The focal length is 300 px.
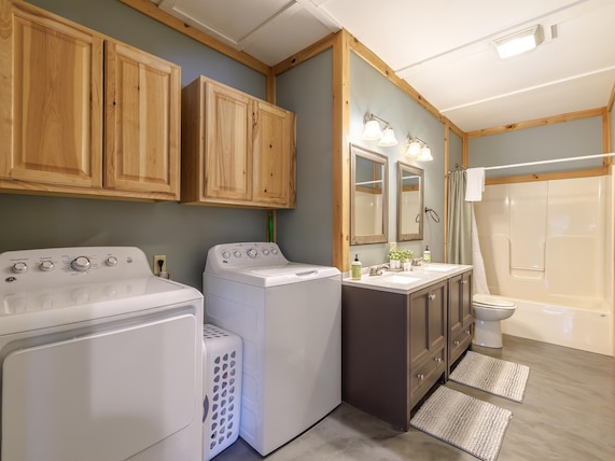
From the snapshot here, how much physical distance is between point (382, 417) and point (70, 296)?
1.78 metres

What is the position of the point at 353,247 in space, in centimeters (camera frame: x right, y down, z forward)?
(34, 13, 226)

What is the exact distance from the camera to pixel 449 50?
2.37 meters

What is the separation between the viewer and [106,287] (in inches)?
50.0

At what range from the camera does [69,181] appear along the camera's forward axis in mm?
1274

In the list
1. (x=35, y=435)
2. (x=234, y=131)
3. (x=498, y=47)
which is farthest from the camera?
(x=498, y=47)

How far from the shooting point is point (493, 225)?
13.6 feet

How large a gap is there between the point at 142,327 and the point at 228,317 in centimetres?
69

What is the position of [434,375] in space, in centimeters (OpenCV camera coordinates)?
(88, 101, 212)

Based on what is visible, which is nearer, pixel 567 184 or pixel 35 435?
pixel 35 435

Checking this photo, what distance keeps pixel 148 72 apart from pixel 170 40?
529 mm

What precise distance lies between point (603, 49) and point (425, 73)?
1.27m

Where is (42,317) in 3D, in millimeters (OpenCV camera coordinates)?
(-808, 264, 879)

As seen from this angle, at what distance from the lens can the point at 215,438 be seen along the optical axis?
4.98ft

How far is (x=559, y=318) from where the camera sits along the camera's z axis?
3108 millimetres

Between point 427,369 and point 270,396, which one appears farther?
point 427,369

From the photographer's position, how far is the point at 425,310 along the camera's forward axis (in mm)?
1987

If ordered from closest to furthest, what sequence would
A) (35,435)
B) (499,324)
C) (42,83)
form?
(35,435), (42,83), (499,324)

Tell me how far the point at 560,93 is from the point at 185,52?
359cm

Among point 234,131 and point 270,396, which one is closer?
point 270,396

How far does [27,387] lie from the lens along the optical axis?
0.85 metres

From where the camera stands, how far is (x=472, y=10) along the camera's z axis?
1.93 m

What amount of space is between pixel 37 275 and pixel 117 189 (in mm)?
497
